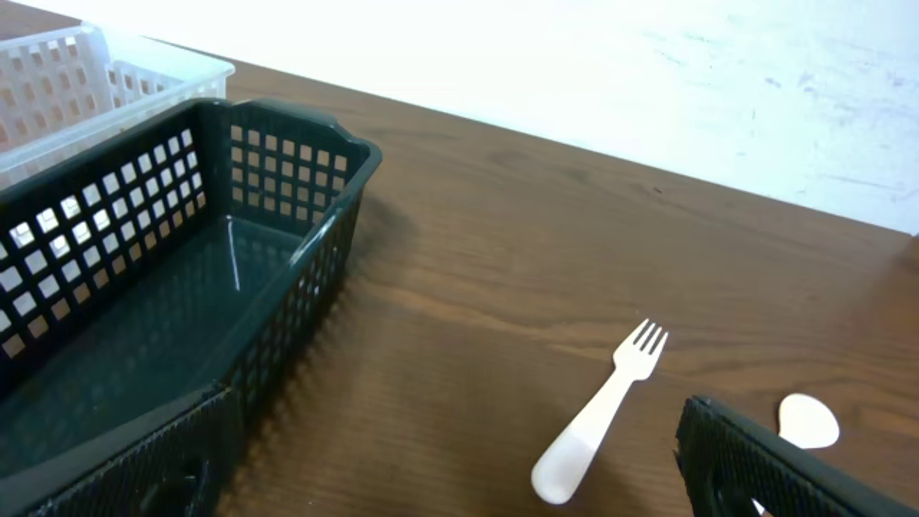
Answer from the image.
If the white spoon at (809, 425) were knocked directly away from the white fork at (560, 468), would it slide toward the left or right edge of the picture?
right

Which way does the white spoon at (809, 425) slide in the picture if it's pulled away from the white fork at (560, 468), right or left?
right

